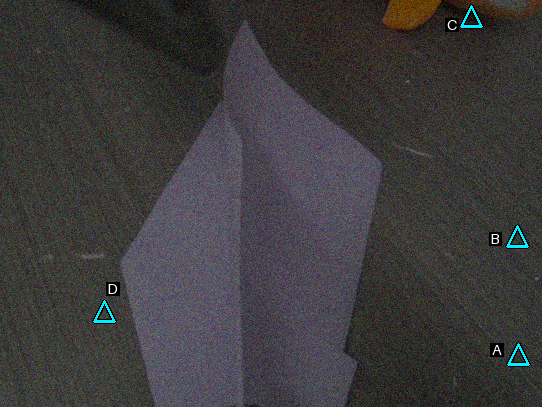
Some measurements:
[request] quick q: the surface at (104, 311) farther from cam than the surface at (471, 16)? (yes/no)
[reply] No
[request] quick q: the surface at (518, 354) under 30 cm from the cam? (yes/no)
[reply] Yes
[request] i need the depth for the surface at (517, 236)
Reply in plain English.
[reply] That's 18.0 cm.
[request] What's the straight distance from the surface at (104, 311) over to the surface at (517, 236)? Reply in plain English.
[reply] My estimate is 19.8 cm.
